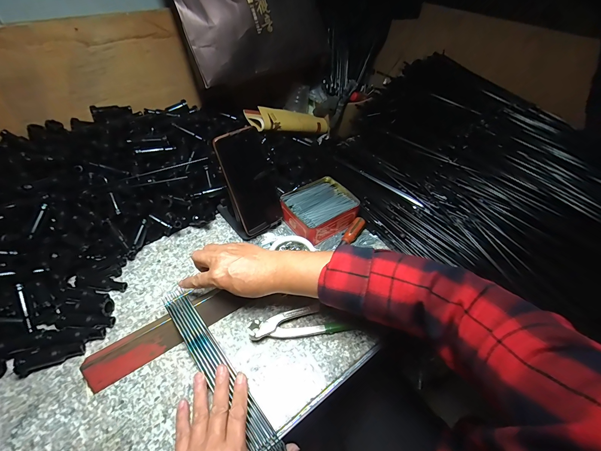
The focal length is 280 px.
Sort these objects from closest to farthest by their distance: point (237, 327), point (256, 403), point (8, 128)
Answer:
point (256, 403), point (237, 327), point (8, 128)

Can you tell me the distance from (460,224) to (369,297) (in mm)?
275

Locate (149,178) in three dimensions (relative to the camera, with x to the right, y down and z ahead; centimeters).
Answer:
(-26.6, -8.2, 49.8)

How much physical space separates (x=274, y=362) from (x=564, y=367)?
0.286 meters

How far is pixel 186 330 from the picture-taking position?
1.197 ft

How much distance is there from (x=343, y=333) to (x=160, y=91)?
580 mm

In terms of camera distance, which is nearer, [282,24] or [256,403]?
[256,403]

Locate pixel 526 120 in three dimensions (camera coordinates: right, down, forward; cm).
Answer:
(40.4, -18.7, 50.7)

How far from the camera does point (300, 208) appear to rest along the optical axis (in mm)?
512

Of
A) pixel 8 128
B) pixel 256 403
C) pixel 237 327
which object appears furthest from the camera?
pixel 8 128

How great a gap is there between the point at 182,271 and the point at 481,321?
0.405 m

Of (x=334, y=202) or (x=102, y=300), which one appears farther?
(x=334, y=202)

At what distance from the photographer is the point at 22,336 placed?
1.177 ft

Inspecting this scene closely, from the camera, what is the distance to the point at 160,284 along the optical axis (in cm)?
43.8

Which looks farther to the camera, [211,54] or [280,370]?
[211,54]

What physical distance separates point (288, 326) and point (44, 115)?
55.2 cm

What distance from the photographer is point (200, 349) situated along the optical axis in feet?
1.177

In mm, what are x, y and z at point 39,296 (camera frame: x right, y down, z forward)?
(-364, 98, 396)

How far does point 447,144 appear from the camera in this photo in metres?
0.543

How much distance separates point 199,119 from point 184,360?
46.0cm

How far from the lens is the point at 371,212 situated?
538mm

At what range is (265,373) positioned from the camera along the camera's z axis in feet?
1.171

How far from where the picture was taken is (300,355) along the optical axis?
1.226 ft
